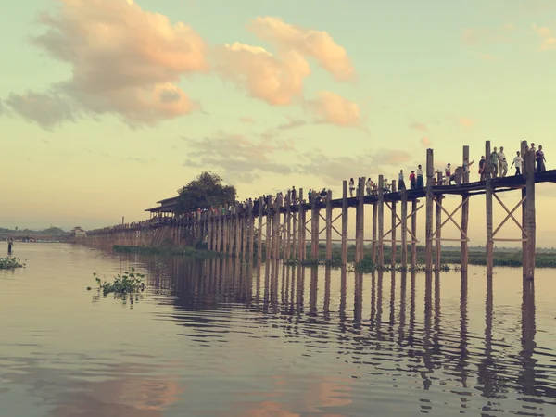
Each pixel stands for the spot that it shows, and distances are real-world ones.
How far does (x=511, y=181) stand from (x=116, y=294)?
58.2 ft

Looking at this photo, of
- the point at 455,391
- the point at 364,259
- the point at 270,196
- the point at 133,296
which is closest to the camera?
the point at 455,391

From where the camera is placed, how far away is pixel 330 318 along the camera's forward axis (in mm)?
14719

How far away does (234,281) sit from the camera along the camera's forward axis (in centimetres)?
2623

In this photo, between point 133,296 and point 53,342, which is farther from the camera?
point 133,296

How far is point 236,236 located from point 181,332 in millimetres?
44292

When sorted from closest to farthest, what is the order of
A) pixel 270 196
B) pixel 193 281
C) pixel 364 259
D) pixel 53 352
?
1. pixel 53 352
2. pixel 193 281
3. pixel 364 259
4. pixel 270 196

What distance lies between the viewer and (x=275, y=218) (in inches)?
1944

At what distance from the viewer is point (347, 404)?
7.26m

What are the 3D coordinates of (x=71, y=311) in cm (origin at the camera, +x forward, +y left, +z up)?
(1512, 523, -262)

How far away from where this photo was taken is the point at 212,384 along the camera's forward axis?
8.02 m

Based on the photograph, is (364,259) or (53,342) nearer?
(53,342)

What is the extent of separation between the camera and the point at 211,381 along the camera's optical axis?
8172 mm

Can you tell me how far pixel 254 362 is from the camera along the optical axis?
9422 millimetres

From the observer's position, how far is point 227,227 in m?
66.4

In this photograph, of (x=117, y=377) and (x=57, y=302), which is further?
(x=57, y=302)

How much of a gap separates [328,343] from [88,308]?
25.1 feet

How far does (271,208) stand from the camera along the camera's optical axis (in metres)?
50.4

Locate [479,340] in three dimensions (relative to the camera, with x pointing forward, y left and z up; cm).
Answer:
(1184, -400, -262)

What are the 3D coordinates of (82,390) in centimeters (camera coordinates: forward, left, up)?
(759, 250, -232)

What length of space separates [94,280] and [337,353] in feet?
59.4

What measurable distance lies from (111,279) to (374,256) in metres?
18.2

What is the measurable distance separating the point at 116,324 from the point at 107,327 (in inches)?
16.4
